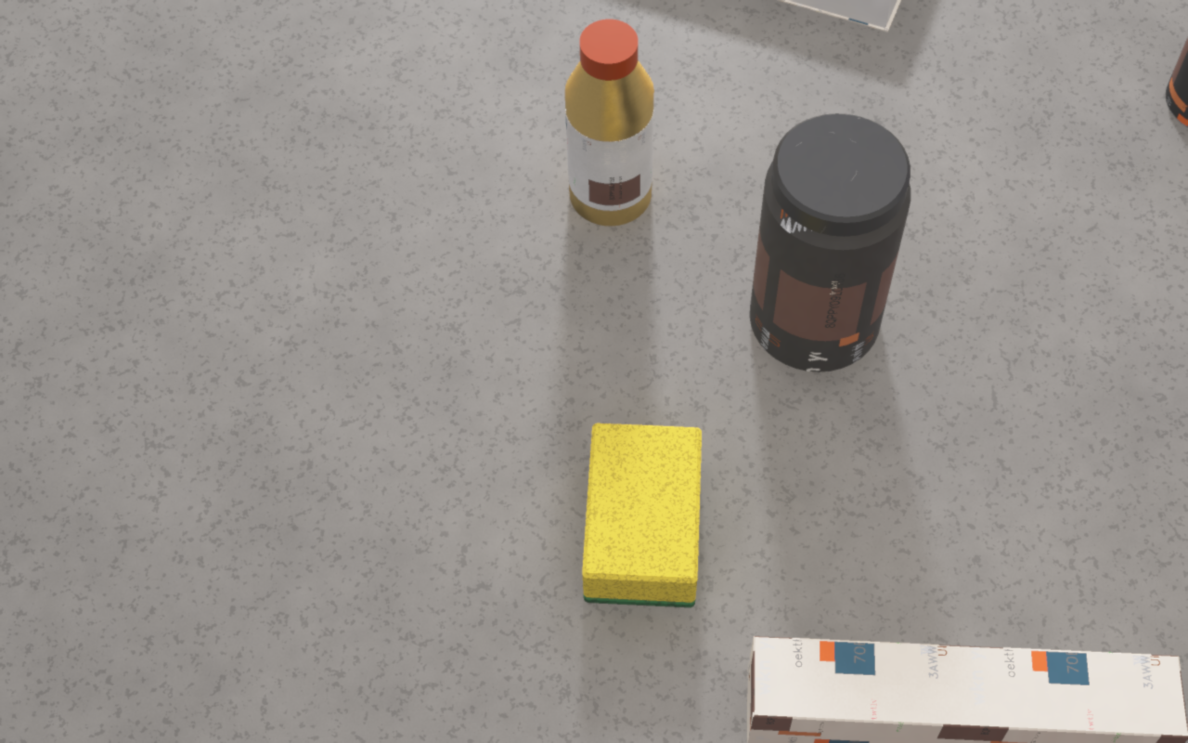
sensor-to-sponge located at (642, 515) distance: 82.5 centimeters.
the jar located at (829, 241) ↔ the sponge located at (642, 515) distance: 16.1 centimeters.
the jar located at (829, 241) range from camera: 79.9 centimeters.
